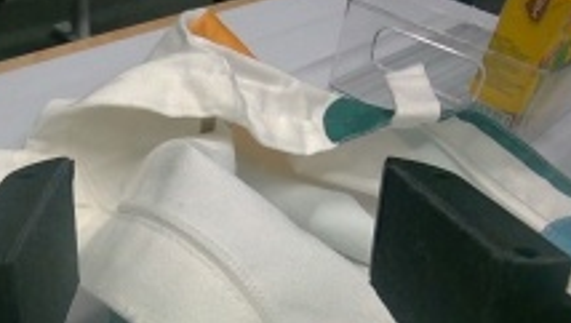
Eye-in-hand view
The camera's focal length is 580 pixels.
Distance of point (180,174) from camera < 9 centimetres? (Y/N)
N.
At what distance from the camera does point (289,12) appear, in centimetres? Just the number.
68.3
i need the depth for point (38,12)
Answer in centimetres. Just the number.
211.1
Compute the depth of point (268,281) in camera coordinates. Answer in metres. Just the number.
0.160
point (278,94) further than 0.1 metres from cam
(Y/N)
Y.
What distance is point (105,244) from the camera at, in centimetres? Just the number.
17.3
